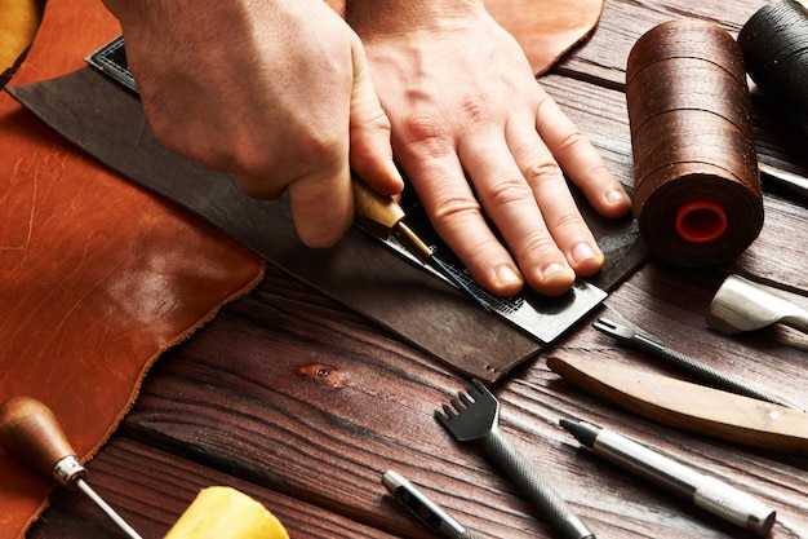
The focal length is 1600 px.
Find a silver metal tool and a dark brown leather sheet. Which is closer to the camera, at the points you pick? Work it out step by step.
Silver metal tool: at (686, 362), depth ≈ 70.6 cm
Dark brown leather sheet: at (279, 243), depth ≈ 77.9 cm
Comparison: 70.6 < 77.9
Closer: silver metal tool
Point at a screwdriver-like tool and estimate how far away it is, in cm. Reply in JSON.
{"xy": [396, 228], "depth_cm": 75.7}
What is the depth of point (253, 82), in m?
0.711
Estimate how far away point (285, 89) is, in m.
0.717
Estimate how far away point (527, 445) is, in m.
0.686
